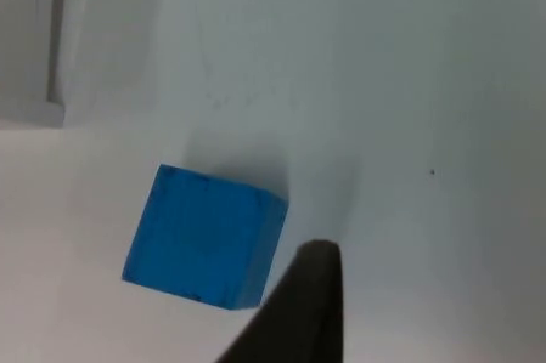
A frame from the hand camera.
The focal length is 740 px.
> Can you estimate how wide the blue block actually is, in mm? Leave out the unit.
58
